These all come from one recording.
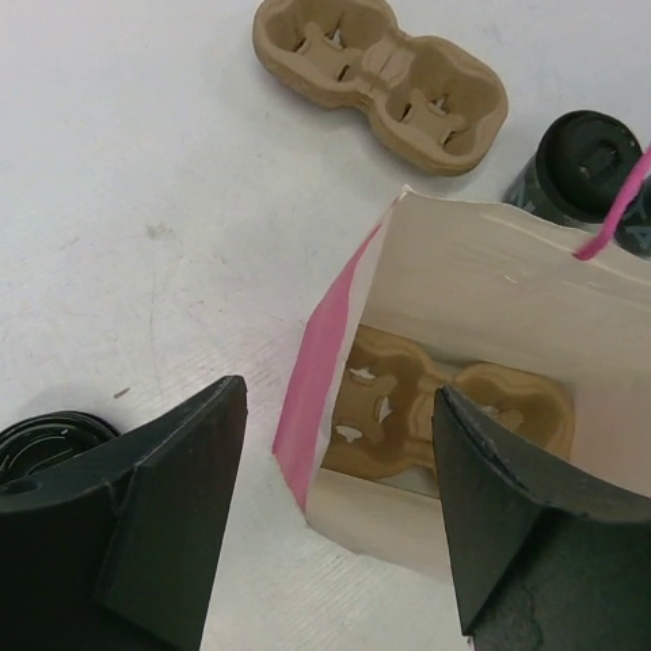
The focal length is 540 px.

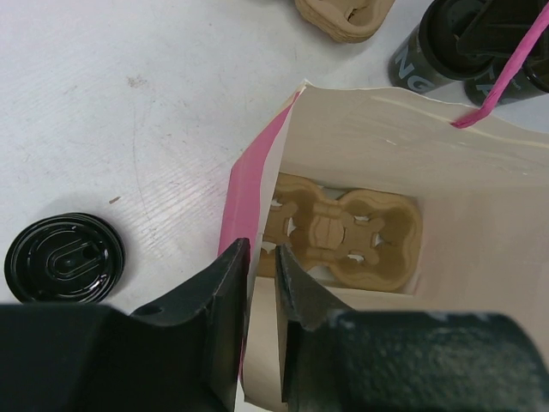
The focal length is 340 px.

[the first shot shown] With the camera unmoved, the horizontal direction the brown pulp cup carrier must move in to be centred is left.
